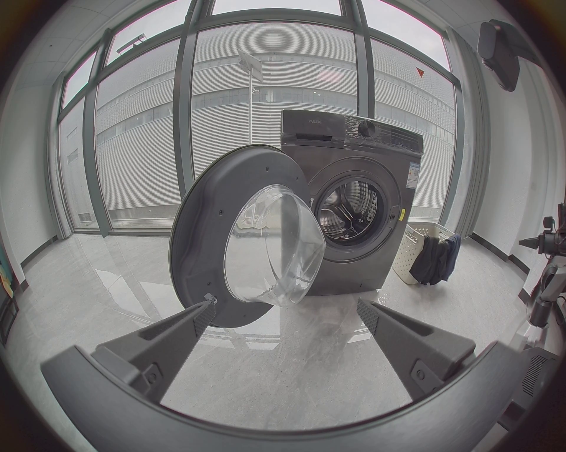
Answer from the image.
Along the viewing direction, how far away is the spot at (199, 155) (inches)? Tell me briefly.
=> The distance from the camera to the spot at (199, 155) is 44.4 inches.
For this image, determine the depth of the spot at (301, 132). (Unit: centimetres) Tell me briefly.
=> The distance between the lens and the spot at (301, 132) is 44.0 centimetres.
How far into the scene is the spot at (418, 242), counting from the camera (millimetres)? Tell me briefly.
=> The spot at (418, 242) sits 683 millimetres from the camera.
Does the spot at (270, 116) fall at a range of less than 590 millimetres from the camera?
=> no
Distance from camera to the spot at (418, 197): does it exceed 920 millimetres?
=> yes
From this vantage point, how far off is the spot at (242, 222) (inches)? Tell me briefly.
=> From where the picture was taken, the spot at (242, 222) is about 10.4 inches away.
